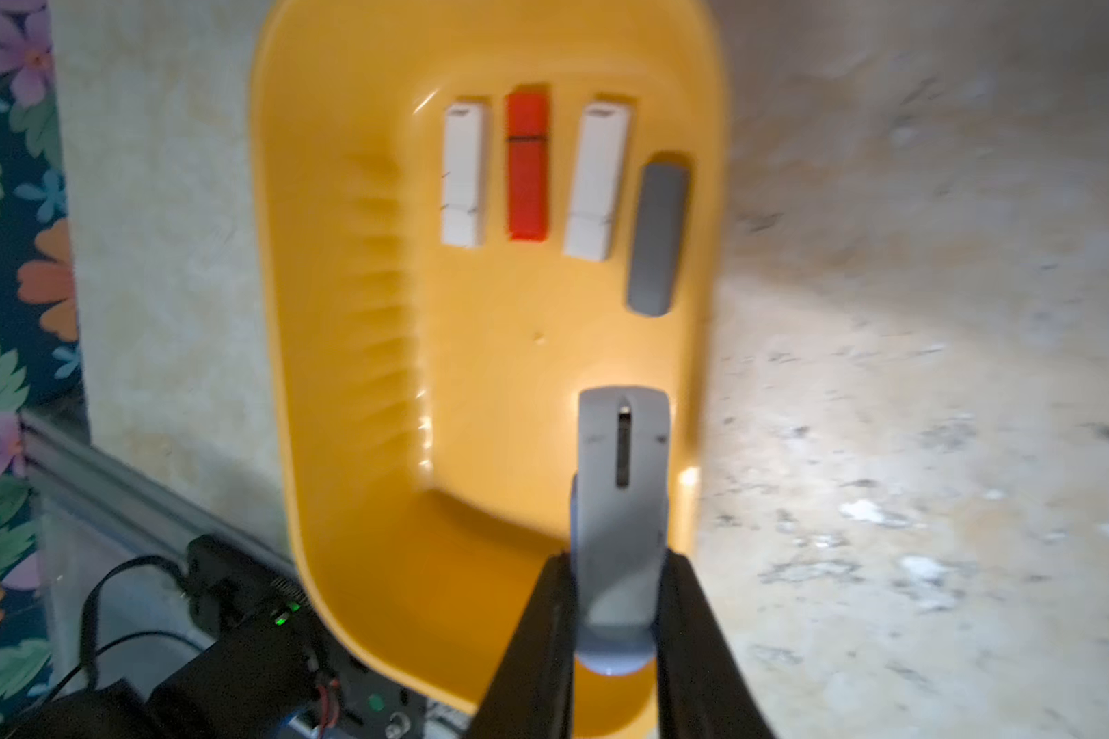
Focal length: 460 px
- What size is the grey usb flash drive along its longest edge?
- around 5.1 cm
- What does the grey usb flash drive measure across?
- around 1.7 cm
